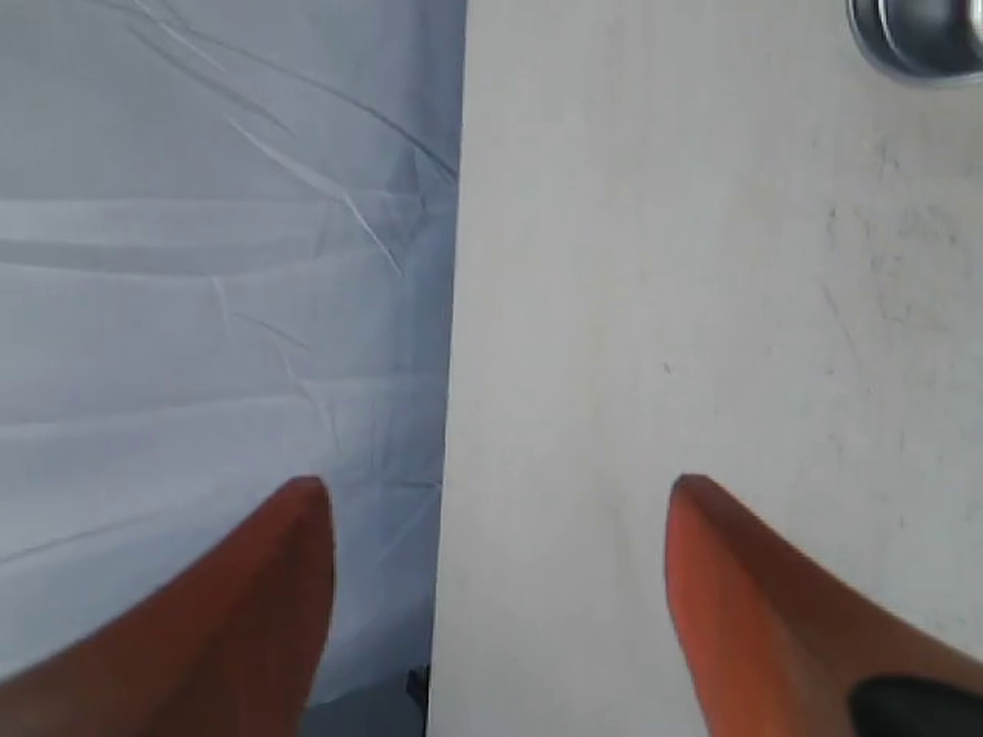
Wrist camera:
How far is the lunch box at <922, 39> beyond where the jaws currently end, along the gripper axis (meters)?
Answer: About 0.174 m
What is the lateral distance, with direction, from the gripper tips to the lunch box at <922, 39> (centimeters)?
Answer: Right by 14.3 cm
